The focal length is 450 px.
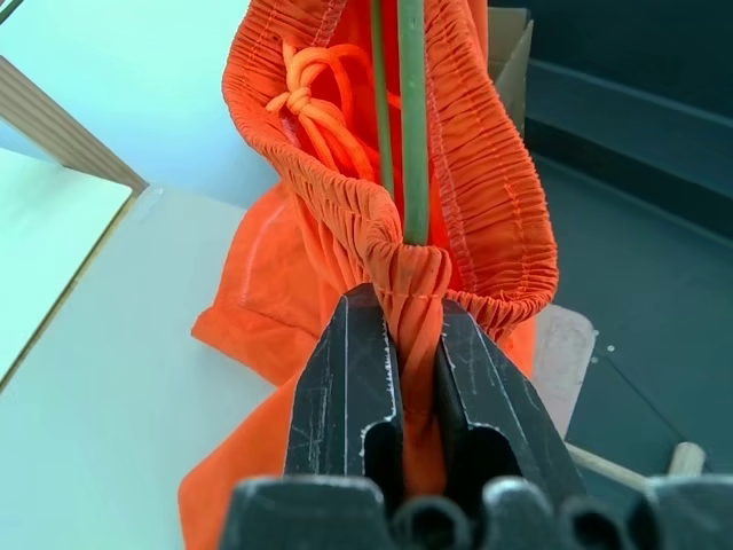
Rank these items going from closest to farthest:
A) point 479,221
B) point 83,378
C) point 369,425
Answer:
point 369,425, point 479,221, point 83,378

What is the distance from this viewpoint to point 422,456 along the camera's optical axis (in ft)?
0.221

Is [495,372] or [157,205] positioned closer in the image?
[495,372]

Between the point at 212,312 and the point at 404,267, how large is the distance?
251 millimetres

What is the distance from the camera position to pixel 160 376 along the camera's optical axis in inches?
13.27

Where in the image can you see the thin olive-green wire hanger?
[412,127]

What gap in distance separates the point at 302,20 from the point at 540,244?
0.104 meters

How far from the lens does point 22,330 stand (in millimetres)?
413

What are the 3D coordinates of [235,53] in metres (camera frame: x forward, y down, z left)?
(0.146, -0.071, 0.041)

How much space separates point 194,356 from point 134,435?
6.8cm

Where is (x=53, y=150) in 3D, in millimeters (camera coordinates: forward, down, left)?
(473, -130, 326)

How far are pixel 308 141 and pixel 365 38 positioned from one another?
0.143ft

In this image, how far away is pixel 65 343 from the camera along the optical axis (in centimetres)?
39.0

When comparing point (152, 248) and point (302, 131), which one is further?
point (152, 248)

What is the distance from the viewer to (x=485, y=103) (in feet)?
0.413

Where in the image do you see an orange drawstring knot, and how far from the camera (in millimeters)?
[307,86], 144 millimeters

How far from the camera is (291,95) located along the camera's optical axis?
0.141 meters

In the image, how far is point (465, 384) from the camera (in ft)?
0.208

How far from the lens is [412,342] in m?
0.070
